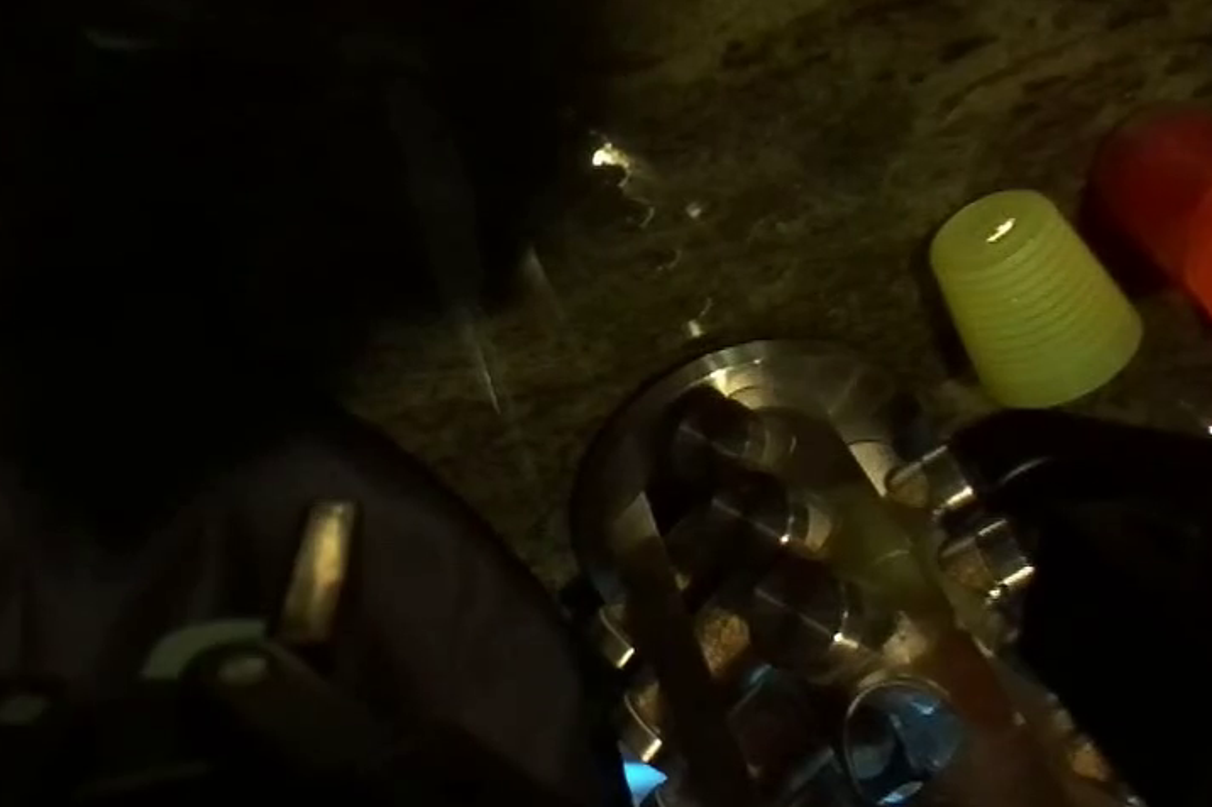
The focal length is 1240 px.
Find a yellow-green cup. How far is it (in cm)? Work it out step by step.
Pixel: (1046, 318)
Opposite edges: (984, 199), (1082, 395)
Span in the image = √((1082 - 984)² + (395 - 199)²) = 219 px
True span ≈ 10.3 cm
Depth = focal length × true span / span in the image = 1240 × 10.3 / 219 = 58.3 cm
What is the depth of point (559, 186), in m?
0.56
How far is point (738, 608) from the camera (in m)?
0.52
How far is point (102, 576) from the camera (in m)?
0.61
